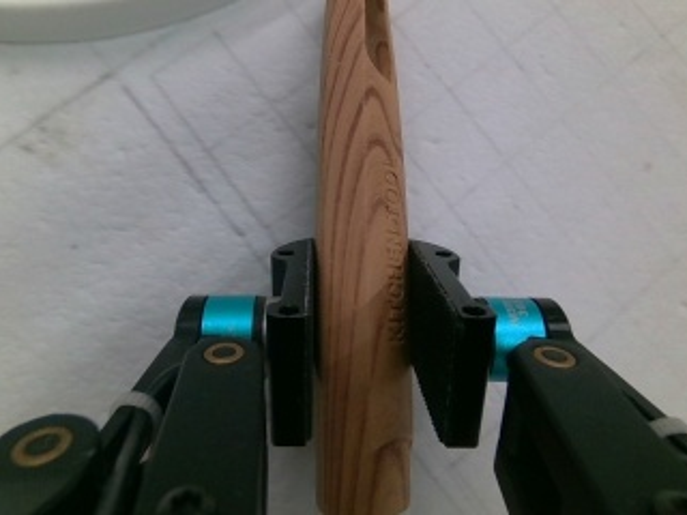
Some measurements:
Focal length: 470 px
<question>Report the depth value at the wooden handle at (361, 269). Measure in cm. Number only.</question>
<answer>8.5</answer>
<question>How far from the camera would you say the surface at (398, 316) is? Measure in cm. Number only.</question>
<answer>8.6</answer>
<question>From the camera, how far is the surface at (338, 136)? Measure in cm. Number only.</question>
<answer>9.0</answer>
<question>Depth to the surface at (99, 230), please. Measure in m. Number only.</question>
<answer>0.105</answer>
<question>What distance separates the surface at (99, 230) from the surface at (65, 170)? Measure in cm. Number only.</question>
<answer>1.7</answer>
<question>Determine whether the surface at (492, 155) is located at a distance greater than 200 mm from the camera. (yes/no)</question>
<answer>no</answer>
